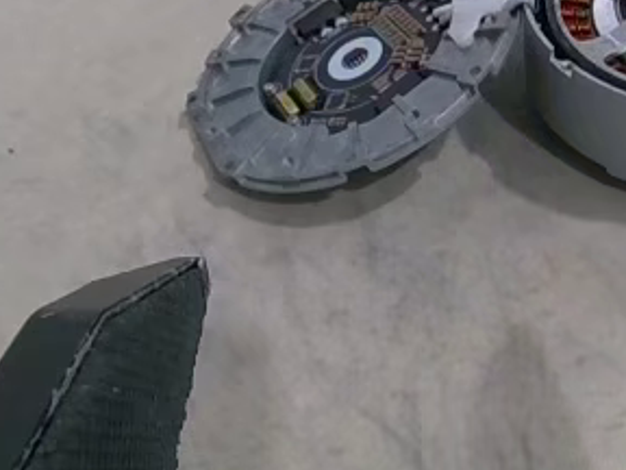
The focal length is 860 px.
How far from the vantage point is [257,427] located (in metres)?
0.180

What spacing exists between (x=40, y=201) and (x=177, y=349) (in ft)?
0.506

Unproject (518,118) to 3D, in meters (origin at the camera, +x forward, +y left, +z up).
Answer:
(0.218, -0.054, 0.030)

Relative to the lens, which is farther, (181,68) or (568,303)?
(181,68)

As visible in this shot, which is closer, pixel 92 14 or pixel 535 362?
pixel 535 362

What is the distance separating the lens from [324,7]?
0.805 ft

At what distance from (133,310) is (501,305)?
116 mm

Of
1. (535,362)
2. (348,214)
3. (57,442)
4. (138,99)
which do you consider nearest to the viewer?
(57,442)

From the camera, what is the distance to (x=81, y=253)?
0.223 metres

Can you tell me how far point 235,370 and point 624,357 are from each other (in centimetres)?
8.3

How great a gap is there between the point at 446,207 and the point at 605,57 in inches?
2.02

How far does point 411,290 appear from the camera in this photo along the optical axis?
192mm

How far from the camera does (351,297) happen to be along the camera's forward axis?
195 mm

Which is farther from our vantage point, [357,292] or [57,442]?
[357,292]

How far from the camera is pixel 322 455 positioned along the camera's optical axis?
172 millimetres

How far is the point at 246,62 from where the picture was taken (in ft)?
0.805

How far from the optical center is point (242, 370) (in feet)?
0.620

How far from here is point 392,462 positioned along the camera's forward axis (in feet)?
0.550

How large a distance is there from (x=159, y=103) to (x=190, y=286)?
0.531ft

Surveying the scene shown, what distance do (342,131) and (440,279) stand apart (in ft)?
0.152

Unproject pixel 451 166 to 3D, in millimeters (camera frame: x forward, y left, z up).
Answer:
(213, -35, 17)

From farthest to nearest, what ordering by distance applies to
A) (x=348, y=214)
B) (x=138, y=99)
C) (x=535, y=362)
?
(x=138, y=99)
(x=348, y=214)
(x=535, y=362)

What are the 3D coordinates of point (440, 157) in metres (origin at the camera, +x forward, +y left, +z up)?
(0.216, -0.033, 0.020)
